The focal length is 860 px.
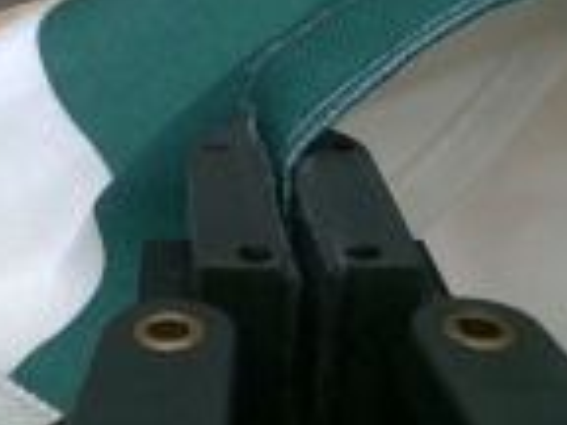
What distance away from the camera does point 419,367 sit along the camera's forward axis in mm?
72

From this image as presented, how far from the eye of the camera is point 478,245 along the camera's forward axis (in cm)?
21.6

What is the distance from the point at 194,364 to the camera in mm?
69

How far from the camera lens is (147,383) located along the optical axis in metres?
0.066

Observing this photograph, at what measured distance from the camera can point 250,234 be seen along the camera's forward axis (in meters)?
0.085

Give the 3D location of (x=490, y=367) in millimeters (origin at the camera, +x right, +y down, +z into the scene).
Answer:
(16, 12, 69)

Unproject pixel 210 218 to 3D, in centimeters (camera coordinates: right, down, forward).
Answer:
(-0.8, 0.1, 8.8)

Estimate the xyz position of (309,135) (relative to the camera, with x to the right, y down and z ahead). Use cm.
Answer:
(0.3, -1.0, 10.6)

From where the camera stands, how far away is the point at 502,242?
21.5 centimetres

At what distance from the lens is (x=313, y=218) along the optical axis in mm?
89

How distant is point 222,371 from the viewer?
0.068 m

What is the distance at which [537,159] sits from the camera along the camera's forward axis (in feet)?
0.688
